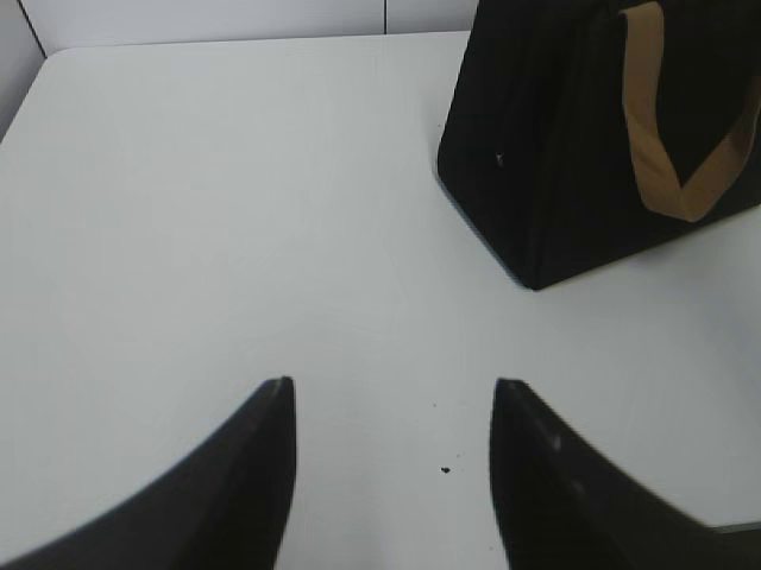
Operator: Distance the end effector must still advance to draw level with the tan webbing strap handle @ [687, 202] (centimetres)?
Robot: 24.1
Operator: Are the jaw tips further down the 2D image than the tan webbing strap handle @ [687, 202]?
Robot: yes
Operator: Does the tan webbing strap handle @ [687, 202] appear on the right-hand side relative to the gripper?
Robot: yes
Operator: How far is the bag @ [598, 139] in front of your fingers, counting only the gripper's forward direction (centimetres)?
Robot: 21.2
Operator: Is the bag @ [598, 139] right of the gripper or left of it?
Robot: right
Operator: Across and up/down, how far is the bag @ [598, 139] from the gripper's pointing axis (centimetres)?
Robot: 10.9 right, 2.8 up
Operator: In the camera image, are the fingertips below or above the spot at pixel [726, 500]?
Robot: above
